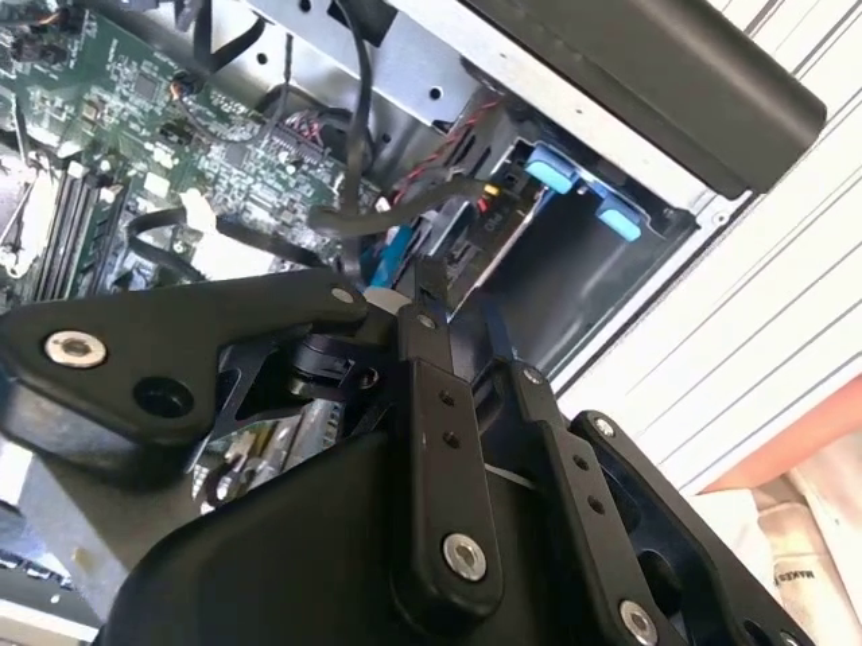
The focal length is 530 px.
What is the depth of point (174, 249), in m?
0.35
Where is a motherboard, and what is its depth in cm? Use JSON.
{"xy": [85, 88], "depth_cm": 30.1}
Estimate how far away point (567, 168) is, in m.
0.18
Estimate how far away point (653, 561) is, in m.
0.10
